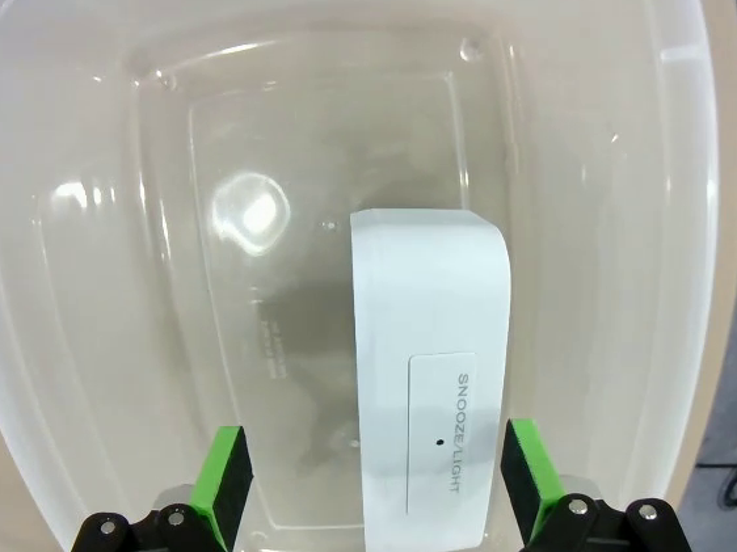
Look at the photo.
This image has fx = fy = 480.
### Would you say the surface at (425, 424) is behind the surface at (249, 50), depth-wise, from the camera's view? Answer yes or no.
no

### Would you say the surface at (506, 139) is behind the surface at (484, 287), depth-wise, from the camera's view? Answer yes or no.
yes

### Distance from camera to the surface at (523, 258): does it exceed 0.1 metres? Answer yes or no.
yes

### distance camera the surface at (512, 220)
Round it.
0.20 metres

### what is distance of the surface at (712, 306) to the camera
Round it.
0.22 metres

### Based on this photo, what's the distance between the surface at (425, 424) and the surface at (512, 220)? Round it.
0.10 metres

